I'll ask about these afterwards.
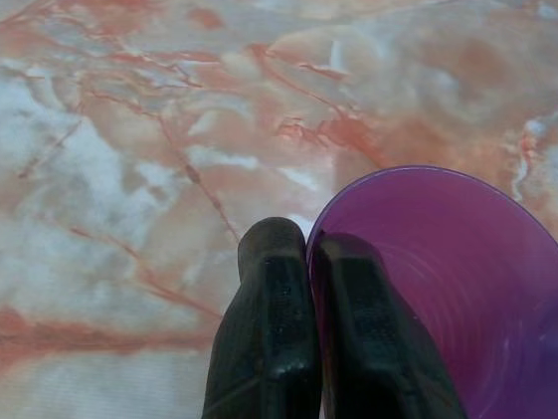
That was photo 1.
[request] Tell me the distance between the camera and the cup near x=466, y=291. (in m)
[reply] 0.126 metres.
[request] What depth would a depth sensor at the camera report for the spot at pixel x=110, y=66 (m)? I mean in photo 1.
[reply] 0.243 metres.
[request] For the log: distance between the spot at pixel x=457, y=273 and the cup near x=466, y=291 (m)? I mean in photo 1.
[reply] 0.006 metres.
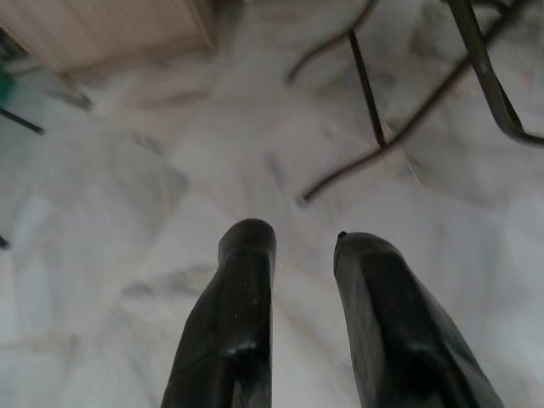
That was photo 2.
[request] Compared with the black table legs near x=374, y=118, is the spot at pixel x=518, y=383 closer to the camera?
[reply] Yes.
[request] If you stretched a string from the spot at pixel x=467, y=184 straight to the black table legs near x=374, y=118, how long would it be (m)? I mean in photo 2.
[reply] 0.271 metres.
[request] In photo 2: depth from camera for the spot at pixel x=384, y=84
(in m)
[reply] 0.943 metres.
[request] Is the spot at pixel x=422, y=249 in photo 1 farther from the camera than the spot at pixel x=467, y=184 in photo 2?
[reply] No.
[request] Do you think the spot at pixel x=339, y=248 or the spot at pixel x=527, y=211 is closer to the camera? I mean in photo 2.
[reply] The spot at pixel x=339, y=248.
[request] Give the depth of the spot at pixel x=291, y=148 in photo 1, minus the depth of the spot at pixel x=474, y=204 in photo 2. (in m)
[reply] -0.565 metres.
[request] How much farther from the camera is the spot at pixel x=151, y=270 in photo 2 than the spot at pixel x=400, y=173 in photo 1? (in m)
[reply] 0.739 metres.
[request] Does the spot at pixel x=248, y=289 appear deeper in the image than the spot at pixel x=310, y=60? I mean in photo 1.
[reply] No.
